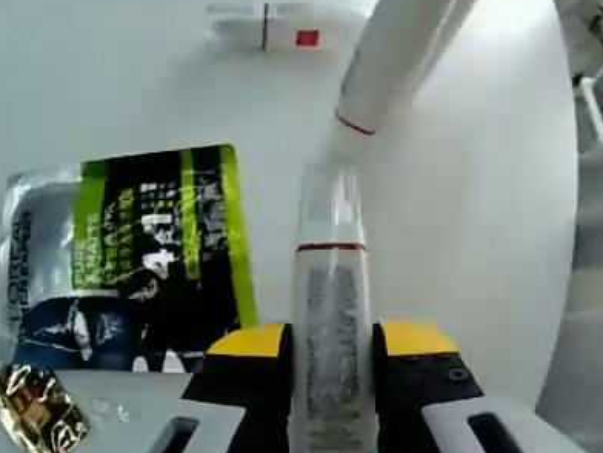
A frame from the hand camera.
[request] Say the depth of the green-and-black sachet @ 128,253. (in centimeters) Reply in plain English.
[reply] I'd estimate 15.0 centimeters.
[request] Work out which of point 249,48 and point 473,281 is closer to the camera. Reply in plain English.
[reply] Point 473,281, by the look of it.
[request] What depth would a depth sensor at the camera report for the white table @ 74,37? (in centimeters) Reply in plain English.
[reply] It's about 18.8 centimeters away.
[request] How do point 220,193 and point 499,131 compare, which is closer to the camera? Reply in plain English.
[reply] That's point 220,193.
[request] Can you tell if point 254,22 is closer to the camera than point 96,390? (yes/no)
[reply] No
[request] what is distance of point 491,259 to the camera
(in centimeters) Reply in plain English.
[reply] The camera is 18.0 centimeters from point 491,259.
